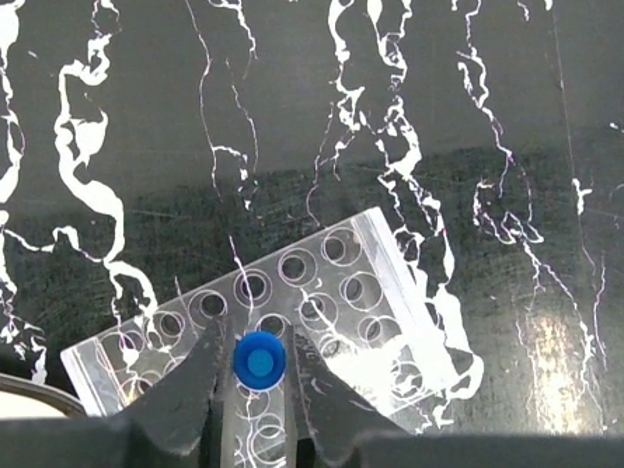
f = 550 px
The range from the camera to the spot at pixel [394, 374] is 0.241 m.
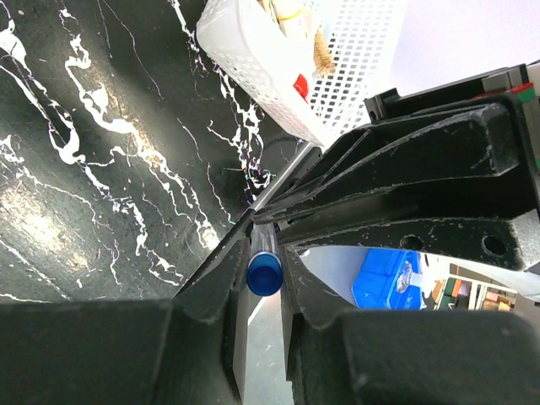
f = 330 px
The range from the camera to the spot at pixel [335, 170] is 0.175 m.
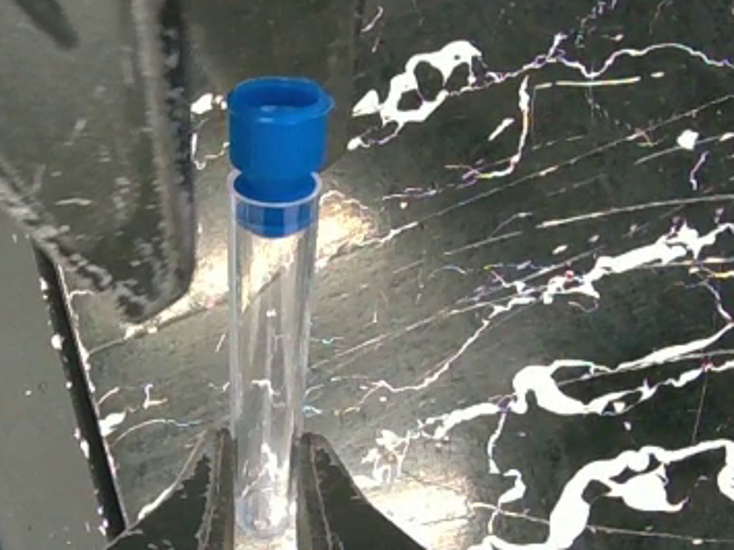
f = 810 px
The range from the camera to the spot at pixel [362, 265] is 0.324 m.
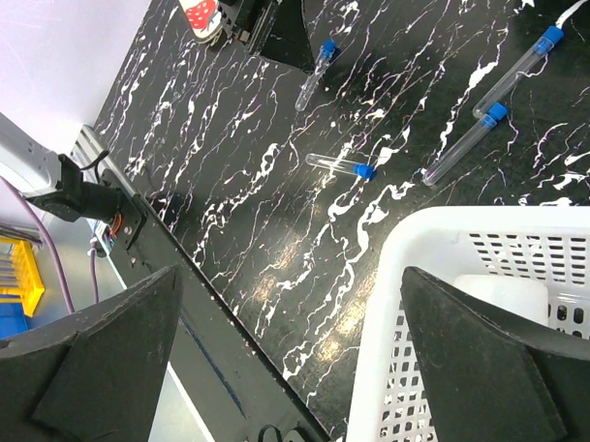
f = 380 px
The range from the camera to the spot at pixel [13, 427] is 0.061 m.
